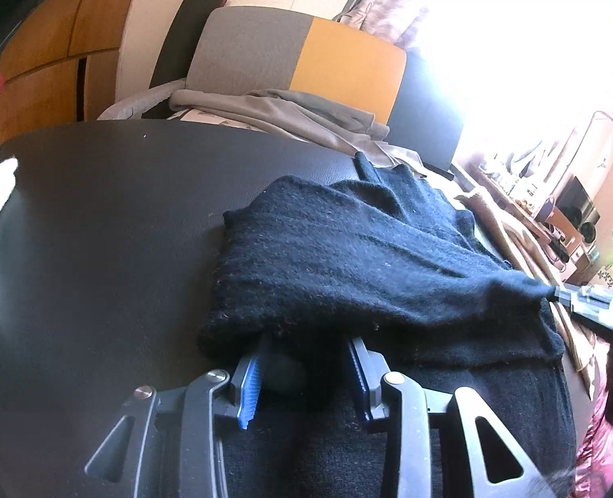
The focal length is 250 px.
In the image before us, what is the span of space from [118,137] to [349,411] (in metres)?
0.402

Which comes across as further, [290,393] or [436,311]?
[436,311]

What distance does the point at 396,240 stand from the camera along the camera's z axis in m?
0.189

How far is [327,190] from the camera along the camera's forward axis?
18.8 cm

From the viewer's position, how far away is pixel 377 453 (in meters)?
0.087

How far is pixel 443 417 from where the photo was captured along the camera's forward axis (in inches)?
2.38

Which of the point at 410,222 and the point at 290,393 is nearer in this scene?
the point at 290,393

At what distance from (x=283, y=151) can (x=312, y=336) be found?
276 mm

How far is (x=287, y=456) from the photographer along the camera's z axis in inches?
3.28

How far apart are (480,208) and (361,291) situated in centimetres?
46.5

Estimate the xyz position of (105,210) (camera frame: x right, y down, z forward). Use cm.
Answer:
(-16.8, -3.5, 15.5)

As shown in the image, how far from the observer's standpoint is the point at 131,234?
0.148 m

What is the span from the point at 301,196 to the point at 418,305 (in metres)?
0.110

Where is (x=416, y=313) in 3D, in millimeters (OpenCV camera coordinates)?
(64, 37, 130)

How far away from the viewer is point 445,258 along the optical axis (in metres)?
0.203

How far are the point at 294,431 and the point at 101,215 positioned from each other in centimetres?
20.7

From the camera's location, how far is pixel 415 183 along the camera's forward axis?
13.79 inches

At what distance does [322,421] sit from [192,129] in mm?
377

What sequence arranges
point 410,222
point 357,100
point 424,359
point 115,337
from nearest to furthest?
point 115,337
point 424,359
point 410,222
point 357,100

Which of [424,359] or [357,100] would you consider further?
[357,100]

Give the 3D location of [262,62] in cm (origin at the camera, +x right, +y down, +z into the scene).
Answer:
(-15.3, -65.6, 67.4)

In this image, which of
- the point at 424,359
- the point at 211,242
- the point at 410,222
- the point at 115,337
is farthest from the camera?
the point at 410,222

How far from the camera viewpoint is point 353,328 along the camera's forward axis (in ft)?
0.357
